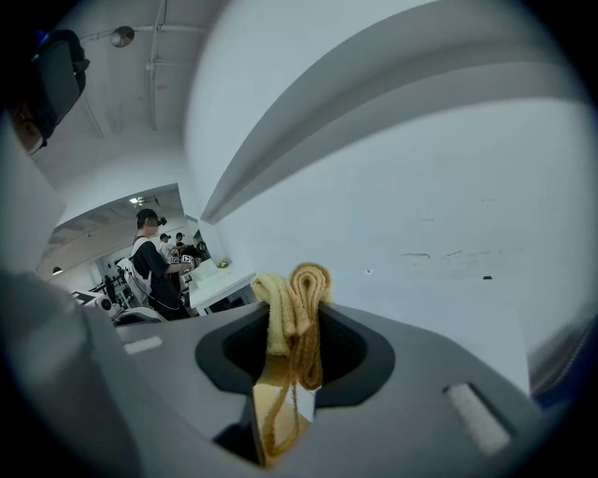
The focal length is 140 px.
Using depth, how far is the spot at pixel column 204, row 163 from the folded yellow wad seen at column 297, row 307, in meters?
As the crow flies, the spot at pixel column 204, row 163 to the folded yellow wad seen at column 297, row 307 is 1.475 meters.
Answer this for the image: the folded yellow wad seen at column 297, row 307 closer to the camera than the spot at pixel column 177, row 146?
yes
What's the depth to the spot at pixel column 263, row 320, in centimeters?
Looking through the camera, the spot at pixel column 263, row 320 is about 8.3 centimeters away.
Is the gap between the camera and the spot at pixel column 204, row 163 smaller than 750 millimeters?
no
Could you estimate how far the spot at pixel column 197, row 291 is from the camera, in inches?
The depth of the spot at pixel column 197, row 291 is 44.5 inches.
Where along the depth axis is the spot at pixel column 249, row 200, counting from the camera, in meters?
The camera is separated from the spot at pixel column 249, row 200 by 0.923 meters.
